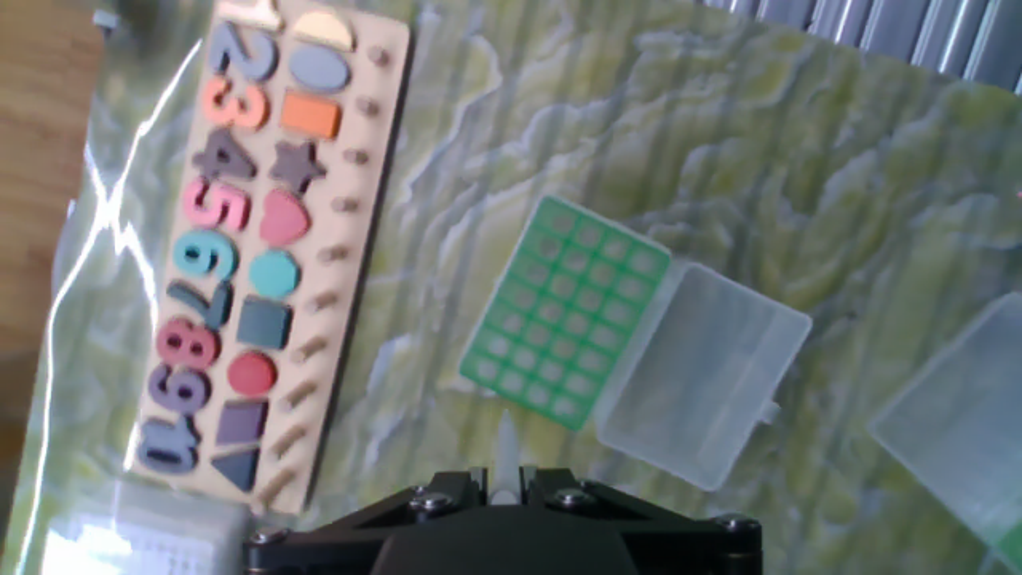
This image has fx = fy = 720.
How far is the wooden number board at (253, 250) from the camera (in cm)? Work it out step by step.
Real size ≈ 14.6 cm
Endpoints: (172, 236), (362, 270)
Size in the image = √((362 - 172)² + (270 - 236)²) = 193 px
Distance from the camera = focal length × real size / size in the image = 720 × 14.6 / 193 = 54.5 cm
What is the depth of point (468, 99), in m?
0.54
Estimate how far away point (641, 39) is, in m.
0.53
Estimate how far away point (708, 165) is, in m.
0.54
